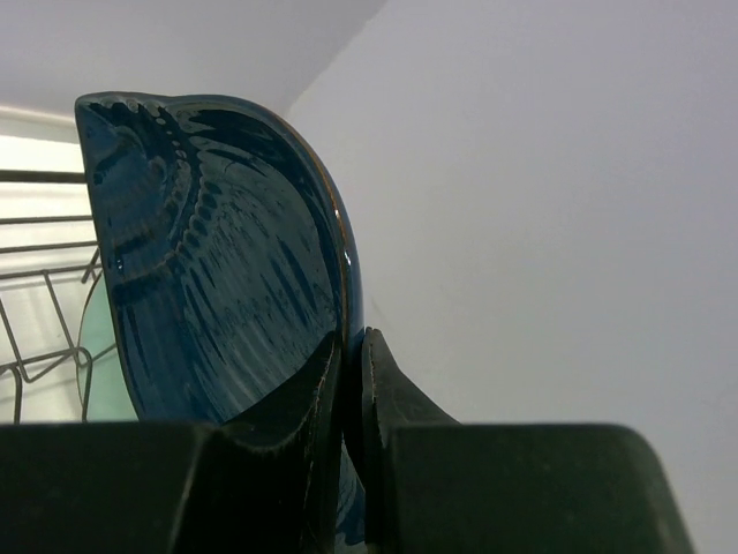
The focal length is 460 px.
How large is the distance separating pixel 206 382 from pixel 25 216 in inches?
10.59

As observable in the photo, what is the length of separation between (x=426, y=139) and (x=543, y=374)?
234 millimetres

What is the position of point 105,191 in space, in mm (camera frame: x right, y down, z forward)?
(-115, -39, 196)

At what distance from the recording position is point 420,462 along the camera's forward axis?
0.032m

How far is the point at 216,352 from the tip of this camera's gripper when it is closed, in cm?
6.5

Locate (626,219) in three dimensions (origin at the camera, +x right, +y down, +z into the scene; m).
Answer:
(0.186, -0.044, 0.330)

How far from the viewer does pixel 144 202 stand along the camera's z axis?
0.188 meters

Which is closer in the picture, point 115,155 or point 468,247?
point 115,155

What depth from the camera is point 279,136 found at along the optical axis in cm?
15.1

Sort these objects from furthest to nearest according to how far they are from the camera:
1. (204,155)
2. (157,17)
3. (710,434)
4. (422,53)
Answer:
(422,53) > (157,17) > (710,434) > (204,155)

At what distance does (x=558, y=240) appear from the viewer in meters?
0.360

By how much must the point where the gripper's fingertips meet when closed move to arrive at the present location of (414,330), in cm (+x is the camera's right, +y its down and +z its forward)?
(4.8, 3.0, 30.1)

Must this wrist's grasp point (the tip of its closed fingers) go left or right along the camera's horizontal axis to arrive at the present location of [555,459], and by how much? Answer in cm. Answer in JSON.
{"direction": "right", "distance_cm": 1.8}

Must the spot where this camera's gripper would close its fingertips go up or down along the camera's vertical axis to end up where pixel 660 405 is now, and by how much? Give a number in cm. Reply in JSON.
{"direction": "down", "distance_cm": 7.2}

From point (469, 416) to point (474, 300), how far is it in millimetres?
108

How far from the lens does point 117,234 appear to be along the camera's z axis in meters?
0.197

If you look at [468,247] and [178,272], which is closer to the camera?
[178,272]

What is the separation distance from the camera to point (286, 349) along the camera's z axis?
165 mm

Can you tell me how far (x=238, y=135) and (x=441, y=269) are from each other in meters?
0.294

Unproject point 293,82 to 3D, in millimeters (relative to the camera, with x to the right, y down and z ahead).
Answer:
(-86, -217, 498)

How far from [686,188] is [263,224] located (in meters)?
0.293

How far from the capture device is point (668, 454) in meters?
0.327

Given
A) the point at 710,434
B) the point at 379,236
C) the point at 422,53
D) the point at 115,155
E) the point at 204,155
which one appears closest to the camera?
the point at 204,155

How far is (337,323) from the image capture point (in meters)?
0.147

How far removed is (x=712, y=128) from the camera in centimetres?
29.4

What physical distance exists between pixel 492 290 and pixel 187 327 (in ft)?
0.917

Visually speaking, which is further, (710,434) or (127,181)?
(710,434)
